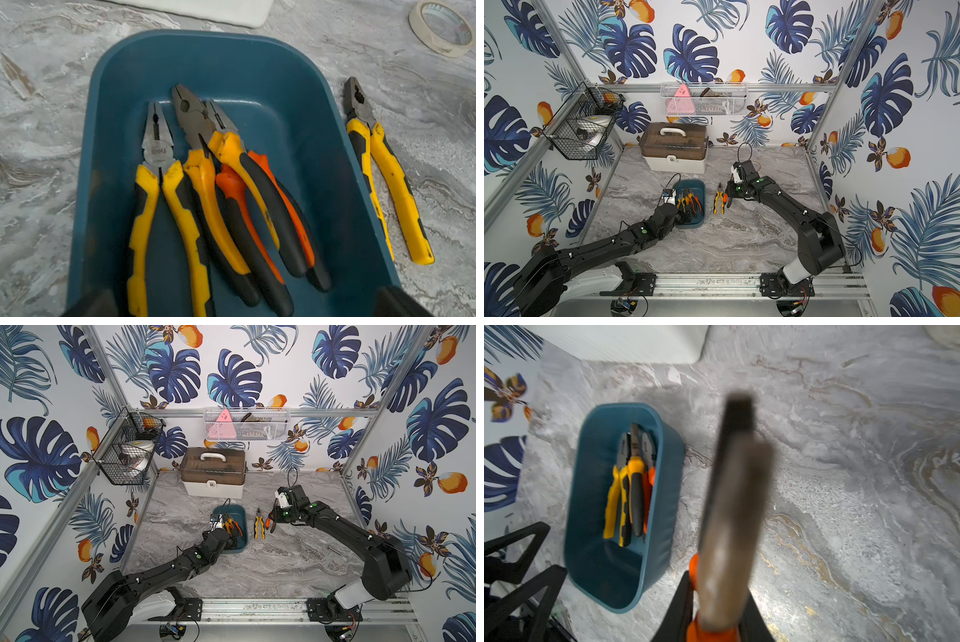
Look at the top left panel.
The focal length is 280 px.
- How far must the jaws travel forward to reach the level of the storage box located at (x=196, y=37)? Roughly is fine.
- To be level with the storage box located at (x=196, y=37), the gripper must still advance 0.16 metres.
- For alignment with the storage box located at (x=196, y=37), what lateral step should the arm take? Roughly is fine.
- Measured sideways from the fingers, the position of the storage box located at (x=196, y=37) is 0.04 metres left.
